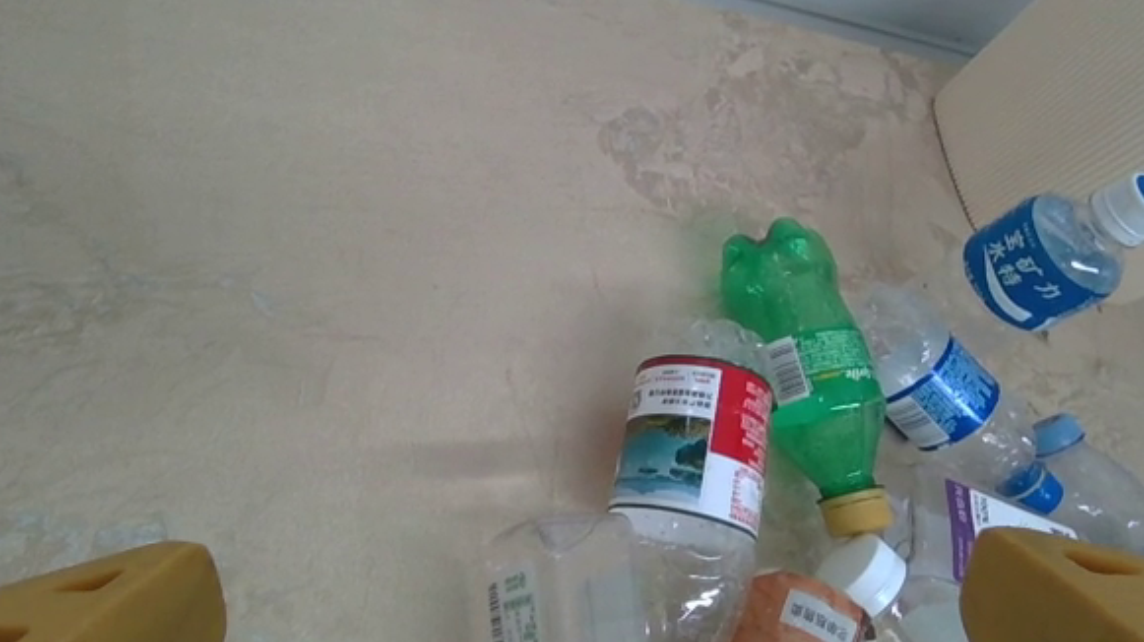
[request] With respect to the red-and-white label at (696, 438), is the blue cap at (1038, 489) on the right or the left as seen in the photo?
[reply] right
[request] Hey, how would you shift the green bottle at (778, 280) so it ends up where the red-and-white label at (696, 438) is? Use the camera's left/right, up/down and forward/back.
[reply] 2 in left, 2 in down, 3 in back
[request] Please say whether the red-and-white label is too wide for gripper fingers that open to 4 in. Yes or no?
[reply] no
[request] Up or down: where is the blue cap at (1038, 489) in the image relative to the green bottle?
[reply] down
